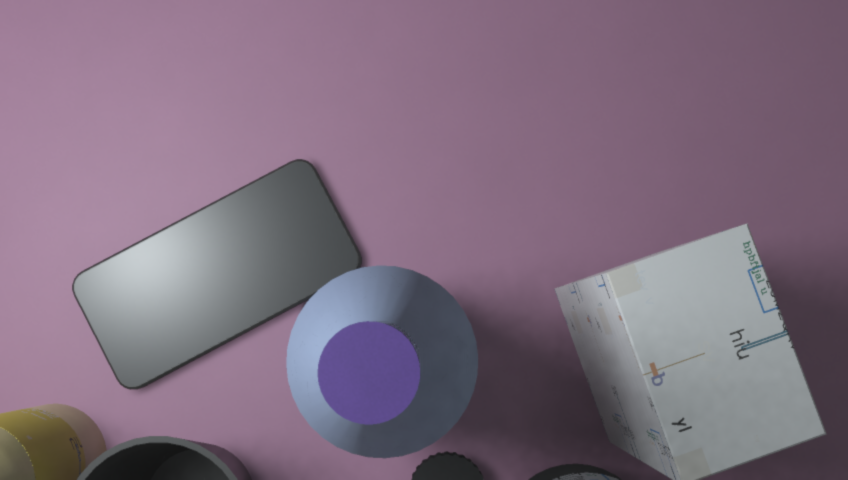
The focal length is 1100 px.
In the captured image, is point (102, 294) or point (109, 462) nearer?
point (109, 462)

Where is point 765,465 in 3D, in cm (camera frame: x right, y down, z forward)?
(19.1, 12.6, 61.8)

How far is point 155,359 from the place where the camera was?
24.14 inches

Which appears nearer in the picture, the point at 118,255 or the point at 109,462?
the point at 109,462

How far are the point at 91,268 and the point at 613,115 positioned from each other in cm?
30.8

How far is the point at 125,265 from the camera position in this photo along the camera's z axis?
0.617 m

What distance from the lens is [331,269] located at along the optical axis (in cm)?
61.7

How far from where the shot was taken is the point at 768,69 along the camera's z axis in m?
0.636

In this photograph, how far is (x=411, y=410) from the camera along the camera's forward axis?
15.53 inches

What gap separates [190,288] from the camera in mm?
616

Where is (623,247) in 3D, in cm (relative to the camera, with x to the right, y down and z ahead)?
(11.3, 0.4, 62.7)

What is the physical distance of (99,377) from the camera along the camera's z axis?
24.43 inches

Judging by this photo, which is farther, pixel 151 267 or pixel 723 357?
pixel 151 267

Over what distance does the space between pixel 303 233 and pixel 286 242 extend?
1.1cm

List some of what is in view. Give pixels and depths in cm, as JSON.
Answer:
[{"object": "phone", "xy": [215, 274], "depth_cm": 61.7}, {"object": "box", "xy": [691, 357], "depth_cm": 44.8}]

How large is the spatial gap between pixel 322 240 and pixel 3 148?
0.191 meters

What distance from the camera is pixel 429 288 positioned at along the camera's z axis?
43.0 centimetres

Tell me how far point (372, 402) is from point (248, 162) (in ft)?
1.094
